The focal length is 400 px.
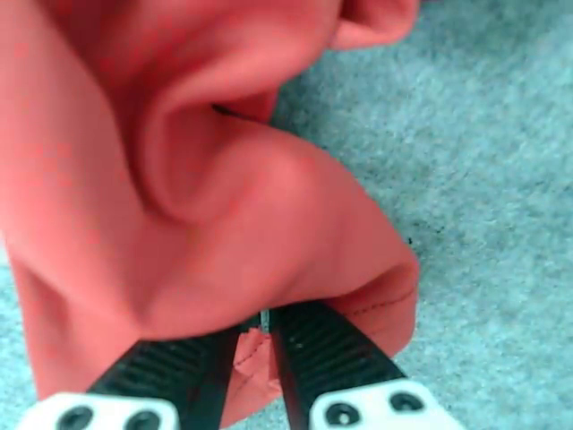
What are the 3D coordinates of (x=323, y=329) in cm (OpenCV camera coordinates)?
(0.9, 2.8, 10.0)

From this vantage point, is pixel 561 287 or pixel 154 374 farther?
pixel 561 287

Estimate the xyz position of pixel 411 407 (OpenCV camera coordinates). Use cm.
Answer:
(2.4, 3.6, 7.7)

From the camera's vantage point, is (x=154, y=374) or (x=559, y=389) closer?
(x=154, y=374)

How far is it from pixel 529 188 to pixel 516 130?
0.02 m

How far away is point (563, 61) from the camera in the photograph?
0.357 ft

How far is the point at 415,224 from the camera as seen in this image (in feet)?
0.42

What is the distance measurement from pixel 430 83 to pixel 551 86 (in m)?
0.03

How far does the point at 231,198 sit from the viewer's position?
0.315 feet

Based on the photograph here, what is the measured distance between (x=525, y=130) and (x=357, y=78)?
0.170ft

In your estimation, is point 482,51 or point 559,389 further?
point 559,389

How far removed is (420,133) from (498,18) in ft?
0.11

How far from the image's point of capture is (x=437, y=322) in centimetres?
14.0

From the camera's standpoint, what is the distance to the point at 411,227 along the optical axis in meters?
0.13

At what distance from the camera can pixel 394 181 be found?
0.12 m

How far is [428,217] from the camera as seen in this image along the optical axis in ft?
0.41

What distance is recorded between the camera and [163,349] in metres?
0.09

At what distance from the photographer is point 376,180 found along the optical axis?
0.398ft

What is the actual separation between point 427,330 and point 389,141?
69mm

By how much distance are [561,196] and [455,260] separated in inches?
1.44

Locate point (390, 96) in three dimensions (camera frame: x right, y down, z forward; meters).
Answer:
(0.029, -0.033, 0.112)
